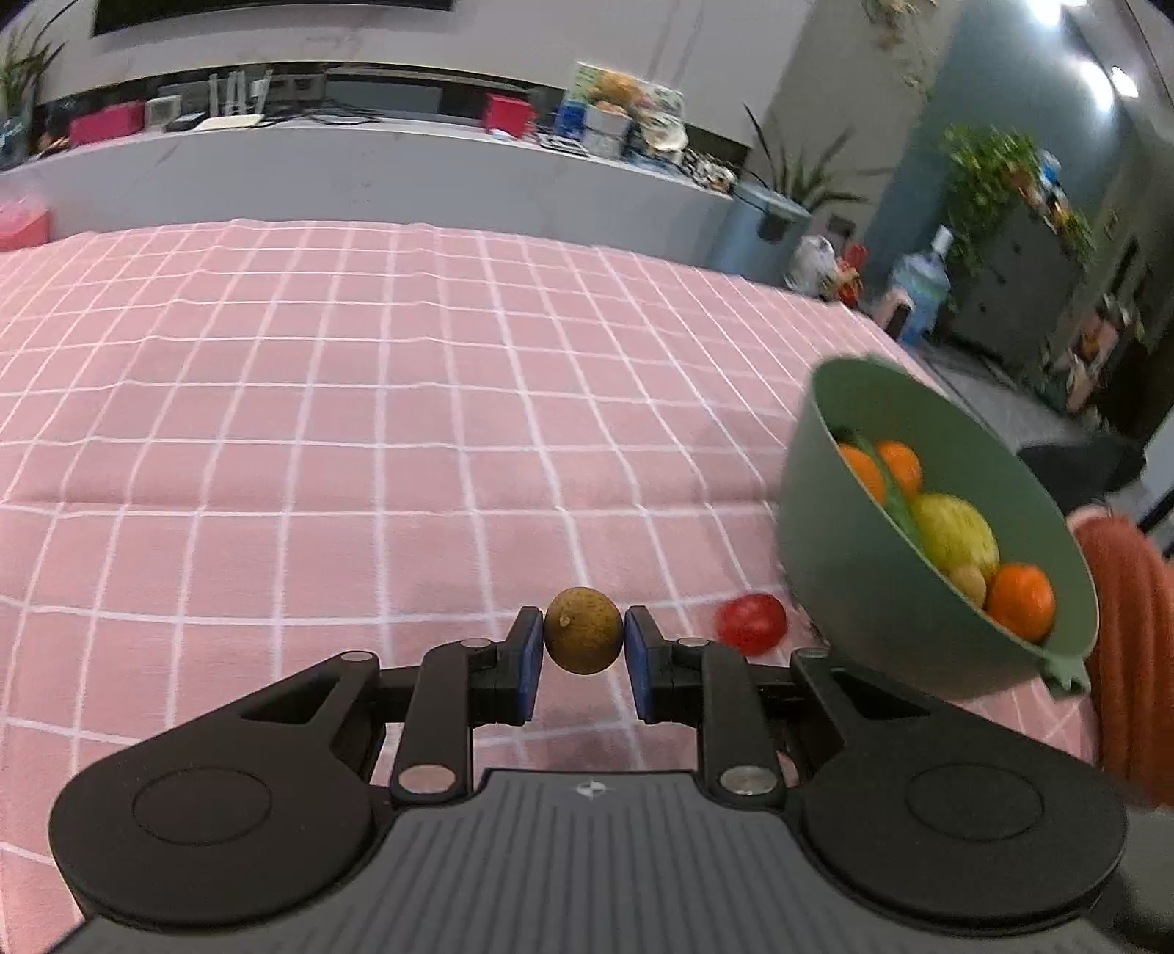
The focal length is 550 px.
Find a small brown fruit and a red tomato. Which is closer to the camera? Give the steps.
Small brown fruit: at (585, 627), depth ~ 14.7 cm
Red tomato: at (752, 624), depth ~ 20.1 cm
Depths: 14.7 < 20.1
Answer: small brown fruit
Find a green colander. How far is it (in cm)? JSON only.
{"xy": [878, 601], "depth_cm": 17.7}
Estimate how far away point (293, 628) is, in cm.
16.5
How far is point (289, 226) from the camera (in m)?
0.388
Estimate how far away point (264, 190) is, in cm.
119.6
